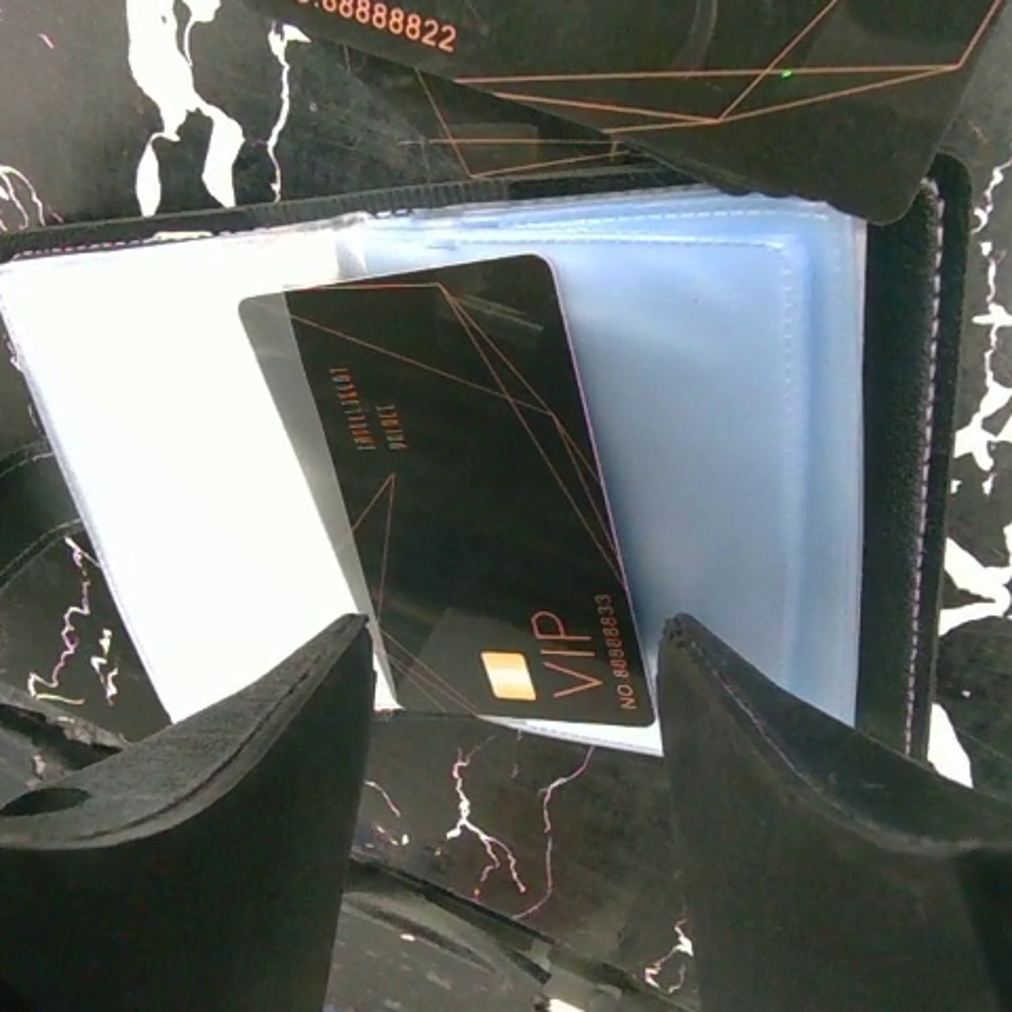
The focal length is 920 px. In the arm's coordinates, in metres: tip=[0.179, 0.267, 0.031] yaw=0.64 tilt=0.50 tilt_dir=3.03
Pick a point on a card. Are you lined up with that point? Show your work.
Card: at (420, 370)
Where the gripper would land: (530, 604)
Offset right in the picture ≈ -0.018 m
Offset up in the picture ≈ 0.040 m
Picture right, in the arm's axes = (cos(yaw), sin(yaw)) = (cos(0.64), sin(0.64)) = (0.802, 0.597)
Picture up, in the arm's axes = (-sin(yaw), cos(yaw)) = (-0.597, 0.802)
Move = offset right · picture right + offset up · picture up = -0.018 · (0.802, 0.597) + 0.040 · (-0.597, 0.802) = (-0.038, 0.021) m
Goal = tip + move = (0.179, 0.267) + (-0.038, 0.021) = (0.141, 0.288) m
Distance to move = √((-0.038)² + 0.021²) = 0.043 m
Lined up (within 0.02 m)? 0.043 ≥ 0.02, so no
